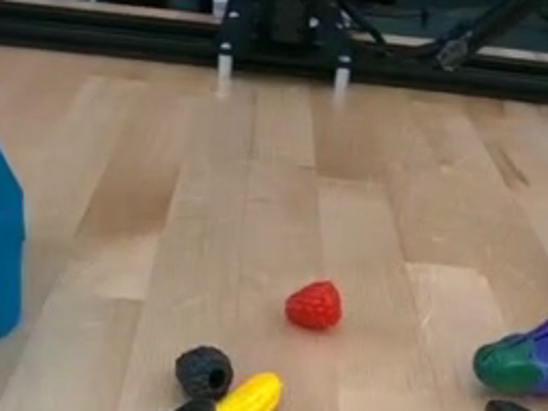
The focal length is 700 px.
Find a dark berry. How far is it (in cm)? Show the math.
Position in the image: (204, 373)
Edges: (176, 373), (232, 373)
Size in the image = 232 − 176 = 56 px
Actual size ≈ 2.3 cm
Depth = focal length × actual size ÷ size in the image = 700 × 2.3 ÷ 56 = 28.7 cm
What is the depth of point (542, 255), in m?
0.424
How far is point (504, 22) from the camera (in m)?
0.610
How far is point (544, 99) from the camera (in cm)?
65.5
